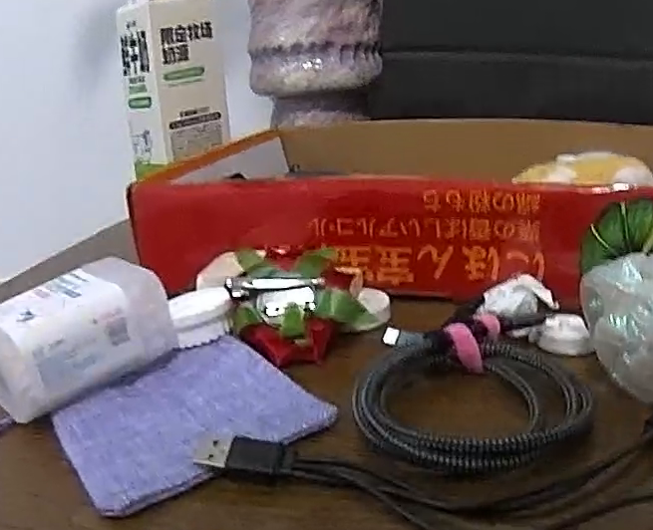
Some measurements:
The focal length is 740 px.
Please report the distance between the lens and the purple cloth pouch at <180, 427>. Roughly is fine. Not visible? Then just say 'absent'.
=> 0.29 meters
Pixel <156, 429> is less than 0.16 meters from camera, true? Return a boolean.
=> false
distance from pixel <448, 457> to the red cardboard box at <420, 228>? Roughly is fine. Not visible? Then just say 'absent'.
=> 0.16 meters
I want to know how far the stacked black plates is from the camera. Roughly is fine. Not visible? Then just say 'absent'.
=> absent
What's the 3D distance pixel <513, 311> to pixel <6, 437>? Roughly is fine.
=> 0.24 meters
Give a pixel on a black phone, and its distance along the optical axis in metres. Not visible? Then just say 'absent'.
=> absent
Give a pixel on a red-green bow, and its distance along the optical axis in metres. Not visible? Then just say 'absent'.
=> <295, 318>, 0.33 meters
